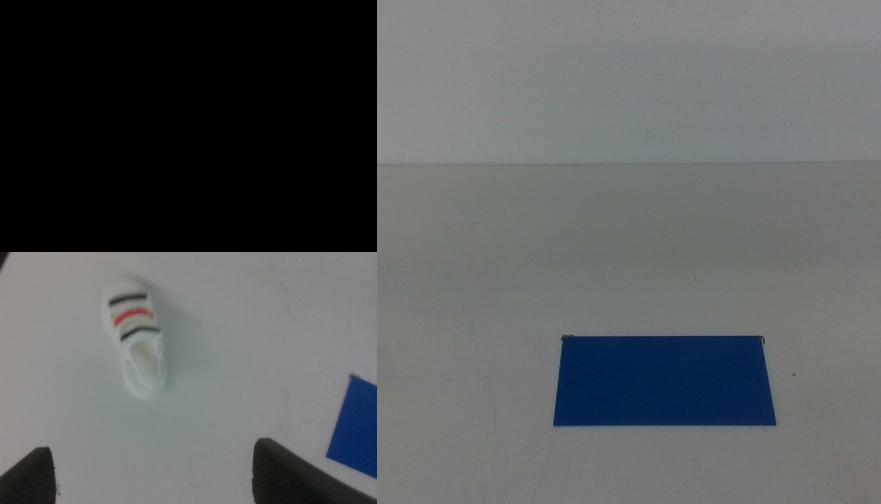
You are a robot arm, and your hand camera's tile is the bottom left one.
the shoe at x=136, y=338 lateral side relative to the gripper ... left
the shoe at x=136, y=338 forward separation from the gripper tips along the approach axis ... 8.0 inches
